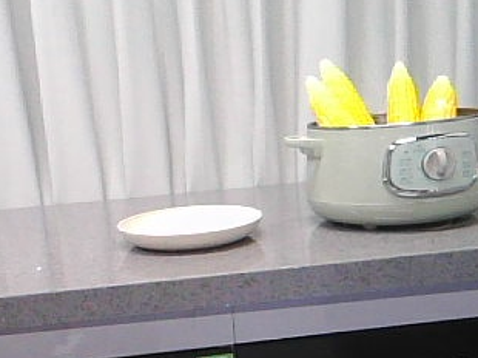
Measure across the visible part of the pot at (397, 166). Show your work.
Physical size ~ 12.3 cm
Opposite edges: (394, 124), (402, 224)
Size in the image = sqrt((402 - 394)**2 + (224 - 124)**2) = 100 px
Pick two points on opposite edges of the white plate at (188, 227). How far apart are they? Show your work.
Physical size ~ 18.8 cm
Opposite edges: (117, 227), (253, 227)
Size in the image = 253 - 117 = 136 px
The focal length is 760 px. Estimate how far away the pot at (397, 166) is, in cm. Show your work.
Depth = focal length * physical size / size in the image = 760 * 12.3 / 100 = 93.5 cm
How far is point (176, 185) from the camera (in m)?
1.464
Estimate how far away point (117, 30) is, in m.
1.359
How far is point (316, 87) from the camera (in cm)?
106.6
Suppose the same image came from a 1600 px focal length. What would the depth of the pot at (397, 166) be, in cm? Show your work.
Depth = focal length * physical size / size in the image = 1600 * 12.3 / 100 = 196.8 cm
